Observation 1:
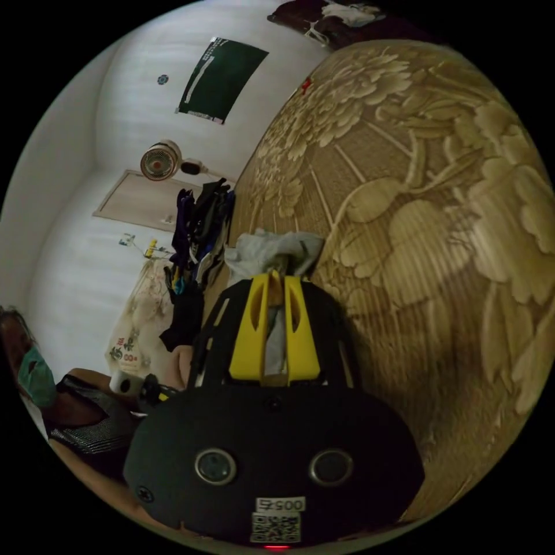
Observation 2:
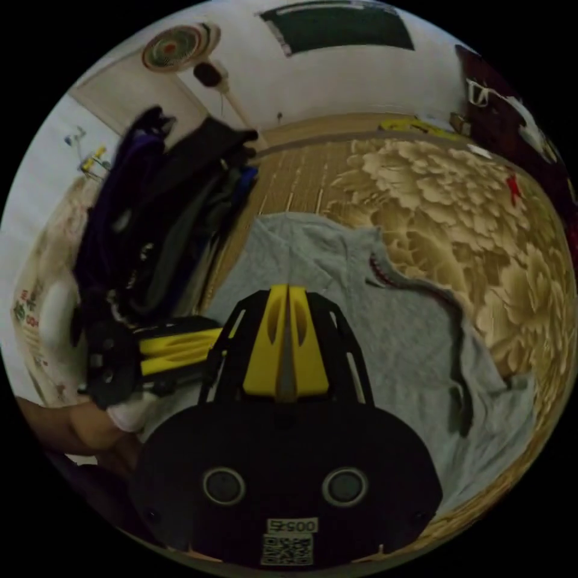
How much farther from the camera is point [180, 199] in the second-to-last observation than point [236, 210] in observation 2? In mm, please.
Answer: 251 millimeters
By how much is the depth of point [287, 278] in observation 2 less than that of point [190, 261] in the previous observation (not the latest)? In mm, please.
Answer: 456 millimeters
